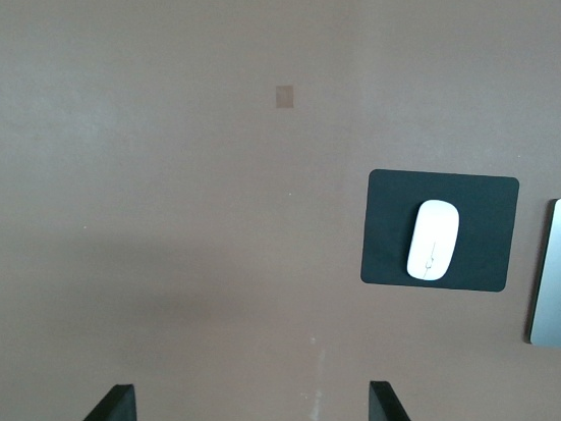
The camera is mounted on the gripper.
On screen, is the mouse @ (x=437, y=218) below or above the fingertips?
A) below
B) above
B)
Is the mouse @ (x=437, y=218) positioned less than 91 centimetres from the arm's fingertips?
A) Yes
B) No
A)
